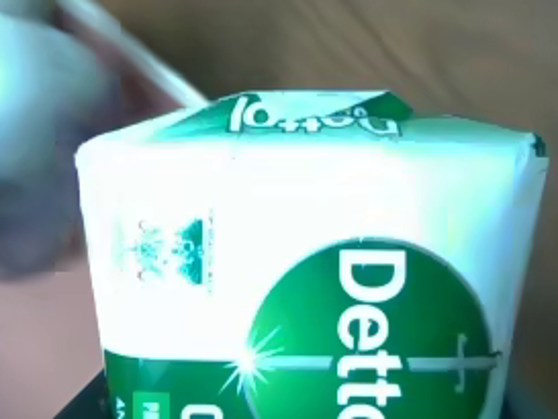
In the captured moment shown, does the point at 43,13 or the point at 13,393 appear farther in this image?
the point at 13,393

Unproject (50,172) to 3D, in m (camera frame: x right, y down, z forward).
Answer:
(-0.082, -0.014, 0.242)

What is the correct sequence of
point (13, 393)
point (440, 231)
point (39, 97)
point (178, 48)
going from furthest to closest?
point (178, 48)
point (13, 393)
point (39, 97)
point (440, 231)

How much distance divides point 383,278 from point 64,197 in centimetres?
21.3

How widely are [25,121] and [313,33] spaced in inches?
8.11

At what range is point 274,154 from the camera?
6.9 centimetres

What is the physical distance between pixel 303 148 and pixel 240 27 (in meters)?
0.326

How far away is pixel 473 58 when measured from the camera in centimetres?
38.6

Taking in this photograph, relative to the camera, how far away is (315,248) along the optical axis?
6.9cm

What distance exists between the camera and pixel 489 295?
0.070m

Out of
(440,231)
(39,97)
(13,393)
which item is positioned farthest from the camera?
(13,393)

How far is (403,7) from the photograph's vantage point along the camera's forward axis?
397 millimetres

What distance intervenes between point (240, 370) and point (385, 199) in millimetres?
24

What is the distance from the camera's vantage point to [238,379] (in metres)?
0.072

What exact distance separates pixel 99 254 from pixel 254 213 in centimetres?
1.8

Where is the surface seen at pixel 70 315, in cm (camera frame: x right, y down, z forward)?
(-9.3, 4.7, 30.4)

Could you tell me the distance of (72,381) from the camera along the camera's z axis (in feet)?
0.959

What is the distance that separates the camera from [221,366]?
7.2cm

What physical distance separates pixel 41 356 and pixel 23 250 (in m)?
0.049

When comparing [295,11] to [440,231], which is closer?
[440,231]

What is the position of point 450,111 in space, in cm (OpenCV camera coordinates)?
(9.8, -5.6, 37.0)

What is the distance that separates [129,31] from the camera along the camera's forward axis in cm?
37.1

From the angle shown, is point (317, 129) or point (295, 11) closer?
point (317, 129)
